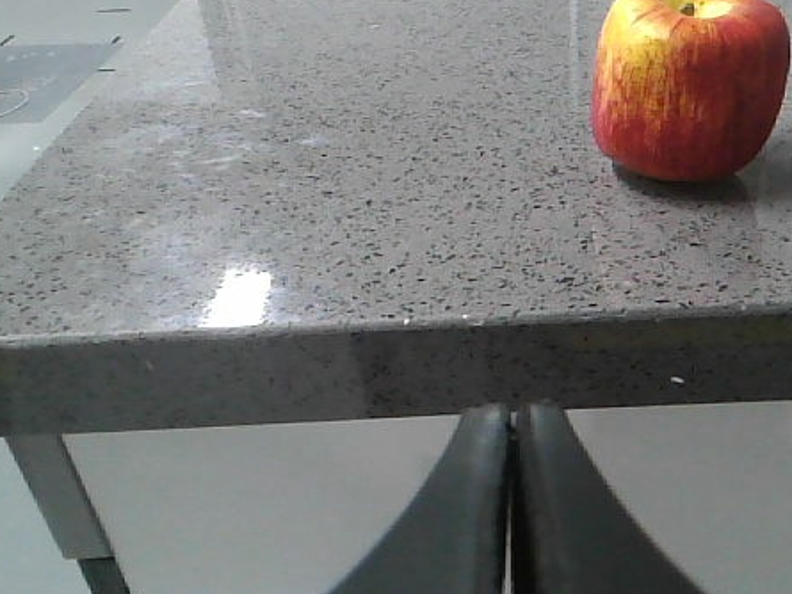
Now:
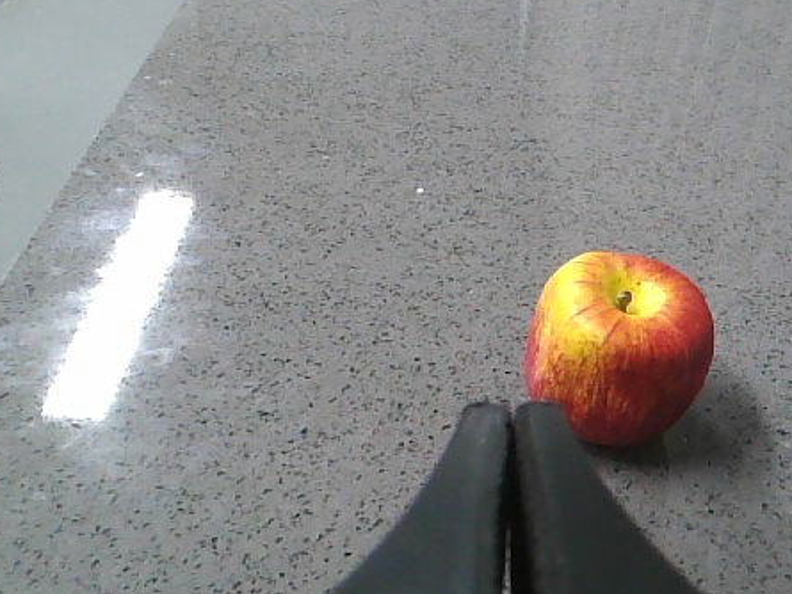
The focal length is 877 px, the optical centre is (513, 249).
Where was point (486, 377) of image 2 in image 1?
[553, 154]
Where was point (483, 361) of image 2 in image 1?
[548, 144]
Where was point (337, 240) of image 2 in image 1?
[391, 77]
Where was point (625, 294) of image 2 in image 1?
[688, 6]
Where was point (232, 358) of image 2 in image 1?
[293, 159]
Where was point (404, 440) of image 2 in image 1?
[472, 201]
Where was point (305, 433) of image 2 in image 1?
[370, 202]
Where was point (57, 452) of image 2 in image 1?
[123, 231]
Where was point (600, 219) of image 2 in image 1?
hidden
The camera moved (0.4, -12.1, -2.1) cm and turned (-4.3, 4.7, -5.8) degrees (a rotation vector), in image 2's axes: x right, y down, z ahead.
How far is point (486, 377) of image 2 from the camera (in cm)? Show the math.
Match in image 1: (553, 154)
Lens distortion: small
With the camera's turn undone = (553, 154) rotated by (4.3, -4.7, 5.8) degrees = (494, 88)
Disparity in y = 88 − 377 = -289 px
Pixels from centre = 88 − 249 = -161 px
Depth = (focal length × move down − pixels from centre × move ahead) ÷ disparity = (877 × (-12.1) − (-161) × (-2.1)) ÷ (-289) = (-10611.7 − 338.1) ÷ (-289) = -10949.8 ÷ (-289) = 37.9 cm
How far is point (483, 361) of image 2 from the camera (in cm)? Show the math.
Match in image 1: (548, 144)
Lens distortion: small
With the camera's turn undone = (548, 144) rotated by (4.3, -4.7, 5.8) degrees = (490, 77)
Disparity in y = 77 − 361 = -284 px
Pixels from centre = 77 − 249 = -172 px
Depth = (focal length × move down − pixels from centre × move ahead) ÷ disparity = (877 × (-12.1) − (-172) × (-2.1)) ÷ (-284) = (-10611.7 − 361.2) ÷ (-284) = -10972.9 ÷ (-284) = 38.6 cm
